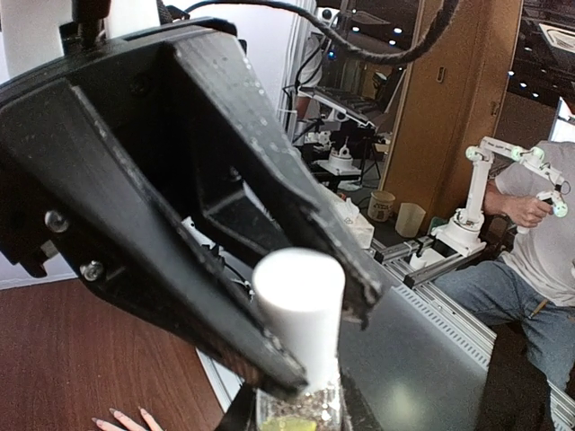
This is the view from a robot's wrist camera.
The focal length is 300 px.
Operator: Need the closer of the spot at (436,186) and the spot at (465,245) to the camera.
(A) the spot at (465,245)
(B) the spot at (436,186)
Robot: A
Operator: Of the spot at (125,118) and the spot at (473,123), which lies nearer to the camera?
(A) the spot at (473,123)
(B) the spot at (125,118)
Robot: B
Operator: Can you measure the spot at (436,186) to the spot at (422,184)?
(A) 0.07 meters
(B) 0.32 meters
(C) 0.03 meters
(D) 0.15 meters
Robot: D
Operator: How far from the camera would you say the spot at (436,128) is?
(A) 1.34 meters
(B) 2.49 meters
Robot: B
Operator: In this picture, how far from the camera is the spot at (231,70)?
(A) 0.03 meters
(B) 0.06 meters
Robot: B
